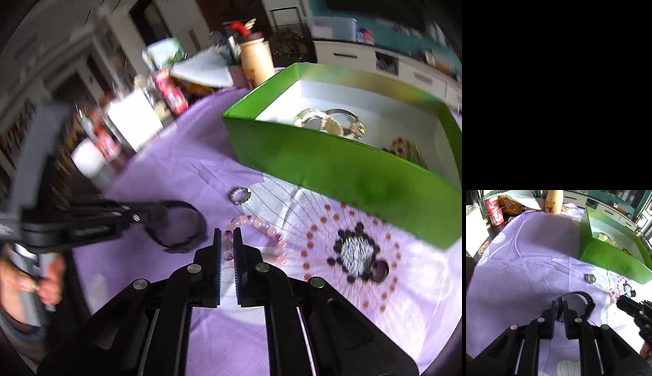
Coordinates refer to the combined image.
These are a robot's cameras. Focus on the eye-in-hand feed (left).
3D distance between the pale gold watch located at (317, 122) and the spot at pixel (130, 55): 3917 mm
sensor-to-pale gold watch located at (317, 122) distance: 190 mm
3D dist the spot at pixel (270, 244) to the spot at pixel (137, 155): 334 mm
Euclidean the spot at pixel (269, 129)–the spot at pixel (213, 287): 124 mm
